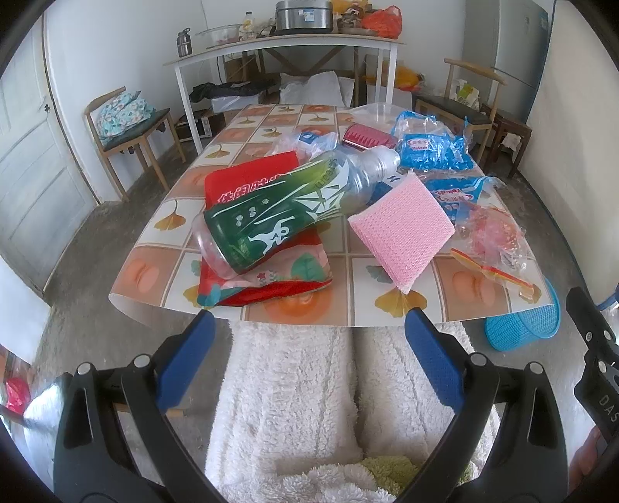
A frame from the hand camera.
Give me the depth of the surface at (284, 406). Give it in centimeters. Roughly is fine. 17 cm
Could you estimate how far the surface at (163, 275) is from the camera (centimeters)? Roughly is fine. 24 cm
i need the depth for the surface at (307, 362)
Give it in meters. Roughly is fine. 0.20 m
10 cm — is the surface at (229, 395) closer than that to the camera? No
